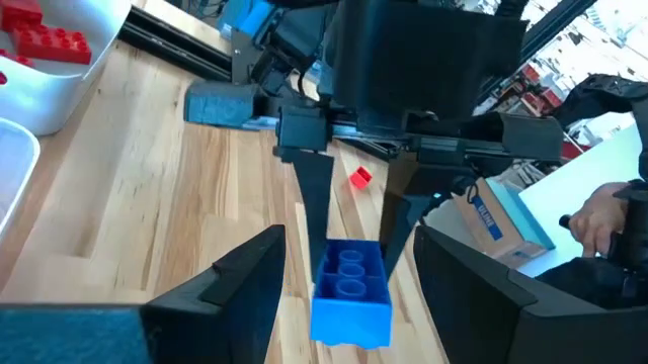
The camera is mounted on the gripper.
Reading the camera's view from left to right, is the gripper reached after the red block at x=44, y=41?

yes

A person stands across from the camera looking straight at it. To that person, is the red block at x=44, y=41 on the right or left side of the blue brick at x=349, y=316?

right

